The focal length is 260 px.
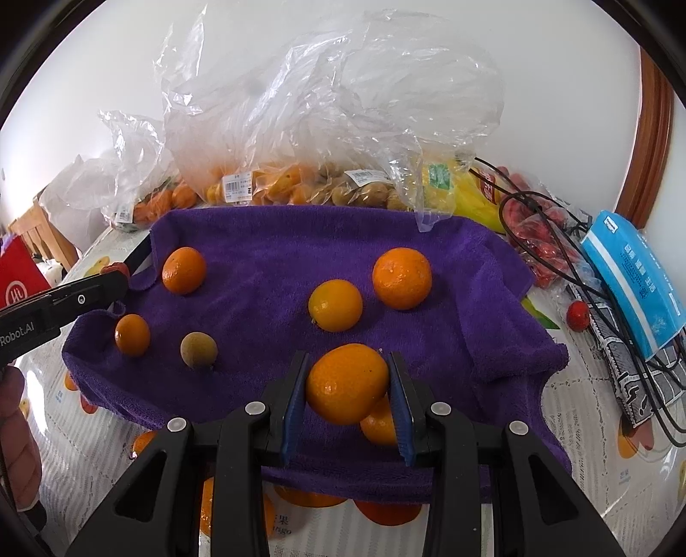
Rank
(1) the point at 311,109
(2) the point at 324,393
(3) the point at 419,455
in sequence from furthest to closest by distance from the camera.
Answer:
(1) the point at 311,109
(2) the point at 324,393
(3) the point at 419,455

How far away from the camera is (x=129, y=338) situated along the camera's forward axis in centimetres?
14.2

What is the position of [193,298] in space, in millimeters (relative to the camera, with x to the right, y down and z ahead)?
(-133, 6, 199)

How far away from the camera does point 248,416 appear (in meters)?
0.070

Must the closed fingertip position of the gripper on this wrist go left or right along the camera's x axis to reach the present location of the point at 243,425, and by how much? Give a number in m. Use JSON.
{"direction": "left", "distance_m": 0.031}

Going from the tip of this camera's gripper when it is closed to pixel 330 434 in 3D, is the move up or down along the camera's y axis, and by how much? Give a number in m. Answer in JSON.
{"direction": "down", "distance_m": 0.042}

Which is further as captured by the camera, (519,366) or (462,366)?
(462,366)

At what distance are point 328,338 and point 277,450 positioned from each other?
11.3 cm

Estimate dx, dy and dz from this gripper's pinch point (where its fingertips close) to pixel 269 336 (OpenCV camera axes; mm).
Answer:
(-55, -5, 46)

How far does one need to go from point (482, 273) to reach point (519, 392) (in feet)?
0.300

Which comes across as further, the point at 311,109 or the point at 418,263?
the point at 311,109

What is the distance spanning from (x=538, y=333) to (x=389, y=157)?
0.560 ft

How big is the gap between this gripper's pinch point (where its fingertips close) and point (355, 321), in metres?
0.044

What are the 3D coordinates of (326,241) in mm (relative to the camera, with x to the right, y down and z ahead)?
(-20, -47, 245)

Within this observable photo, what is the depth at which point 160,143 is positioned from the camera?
0.187 metres

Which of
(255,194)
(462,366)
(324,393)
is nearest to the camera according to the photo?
(324,393)

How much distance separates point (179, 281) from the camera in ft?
0.615

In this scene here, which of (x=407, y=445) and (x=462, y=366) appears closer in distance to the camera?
(x=407, y=445)

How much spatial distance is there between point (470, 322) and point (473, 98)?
6.26 inches

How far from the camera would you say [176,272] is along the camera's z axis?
0.186 meters

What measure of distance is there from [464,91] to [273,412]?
0.713 feet

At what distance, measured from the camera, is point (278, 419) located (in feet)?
0.231

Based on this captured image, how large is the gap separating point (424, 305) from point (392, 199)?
0.439ft

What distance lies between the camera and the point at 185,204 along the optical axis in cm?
32.3

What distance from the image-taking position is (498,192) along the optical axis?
10.37 inches

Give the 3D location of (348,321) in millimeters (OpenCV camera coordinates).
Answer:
(1, 19, 166)

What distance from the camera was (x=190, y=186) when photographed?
290 millimetres
